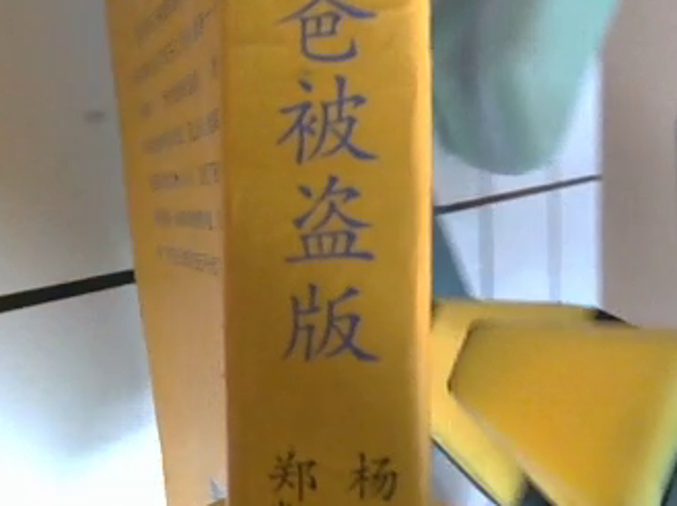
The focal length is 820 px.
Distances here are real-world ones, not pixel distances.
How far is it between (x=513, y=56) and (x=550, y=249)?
0.191 meters

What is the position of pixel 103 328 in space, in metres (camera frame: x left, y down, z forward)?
(0.059, 0.019, 0.205)

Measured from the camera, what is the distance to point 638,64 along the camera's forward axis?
23.25 inches

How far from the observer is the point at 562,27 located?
1.153 feet

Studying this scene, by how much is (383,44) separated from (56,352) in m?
0.162

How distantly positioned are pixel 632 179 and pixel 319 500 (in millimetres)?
583

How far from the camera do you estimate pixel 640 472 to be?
0.126 m

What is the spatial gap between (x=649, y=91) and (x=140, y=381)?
1.606 ft

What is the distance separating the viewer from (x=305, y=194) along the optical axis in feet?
0.172

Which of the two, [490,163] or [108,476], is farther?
[490,163]

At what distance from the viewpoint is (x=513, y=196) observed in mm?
431

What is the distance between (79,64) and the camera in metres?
0.195

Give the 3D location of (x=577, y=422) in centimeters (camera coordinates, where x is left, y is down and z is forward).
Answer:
(-3.9, 2.7, 13.3)

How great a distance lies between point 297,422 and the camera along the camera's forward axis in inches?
2.07

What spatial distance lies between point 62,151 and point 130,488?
0.089 metres

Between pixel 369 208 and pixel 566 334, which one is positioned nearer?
pixel 369 208

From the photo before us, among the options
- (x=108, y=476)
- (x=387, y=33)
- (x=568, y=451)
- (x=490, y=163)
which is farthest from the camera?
(x=490, y=163)

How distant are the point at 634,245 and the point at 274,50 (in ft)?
1.938

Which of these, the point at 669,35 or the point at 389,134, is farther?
the point at 669,35

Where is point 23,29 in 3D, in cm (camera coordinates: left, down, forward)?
(7.2, -5.1, 18.2)

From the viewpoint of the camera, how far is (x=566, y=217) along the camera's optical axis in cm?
50.6

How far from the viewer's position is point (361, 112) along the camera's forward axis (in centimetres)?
5.2

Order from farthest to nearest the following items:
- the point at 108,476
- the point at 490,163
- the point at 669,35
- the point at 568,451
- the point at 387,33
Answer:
the point at 669,35, the point at 490,163, the point at 108,476, the point at 568,451, the point at 387,33
